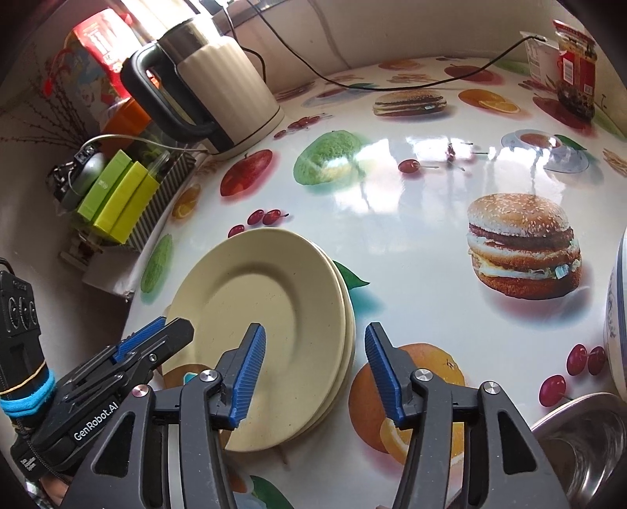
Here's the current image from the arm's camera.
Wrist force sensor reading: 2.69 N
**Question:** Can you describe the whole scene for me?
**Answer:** A table with a glossy white surface printed with burgers, fruit and leaves fills most of the view, with stacked plates near the middle. A kettle, green and yellow sponges and other kitchen items stand along the left, and a jar with a red label is at the far right. Black gripper fingers with blue pads reach in from the bottom edge.

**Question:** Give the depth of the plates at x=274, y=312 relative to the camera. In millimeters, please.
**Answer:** 143 mm

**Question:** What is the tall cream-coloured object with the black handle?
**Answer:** It is a kettle.

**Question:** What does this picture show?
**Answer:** It shows black gripper fingers over a kitchen table with stacked cream plates, a kettle and a food-printed surface.

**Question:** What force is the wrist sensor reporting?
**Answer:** The wrist sensor is reporting 2.69 N.

